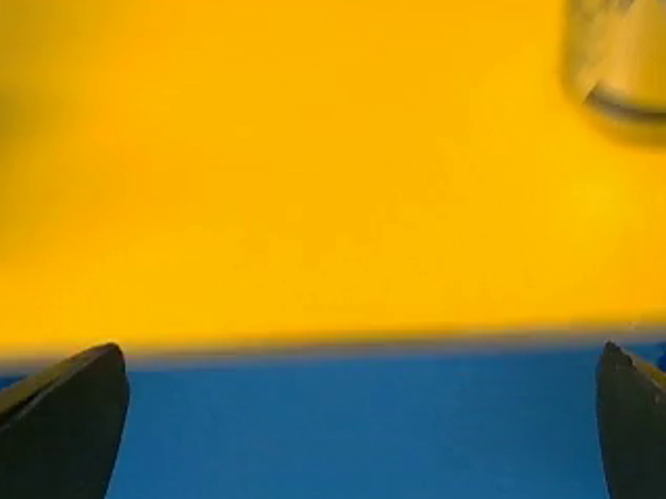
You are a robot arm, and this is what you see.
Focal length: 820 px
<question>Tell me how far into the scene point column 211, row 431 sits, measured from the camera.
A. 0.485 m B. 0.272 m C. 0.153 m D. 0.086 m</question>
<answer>A</answer>
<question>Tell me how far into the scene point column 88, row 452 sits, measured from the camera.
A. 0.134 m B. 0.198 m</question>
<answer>A</answer>
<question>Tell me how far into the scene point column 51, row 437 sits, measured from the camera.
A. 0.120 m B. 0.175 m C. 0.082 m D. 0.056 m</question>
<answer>A</answer>
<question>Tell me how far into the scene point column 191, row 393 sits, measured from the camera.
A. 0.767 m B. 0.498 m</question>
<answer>B</answer>
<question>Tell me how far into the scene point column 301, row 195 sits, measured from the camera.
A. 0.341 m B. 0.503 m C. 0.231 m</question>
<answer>C</answer>
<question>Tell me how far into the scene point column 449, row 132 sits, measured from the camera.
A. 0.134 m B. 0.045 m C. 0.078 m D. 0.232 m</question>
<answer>D</answer>
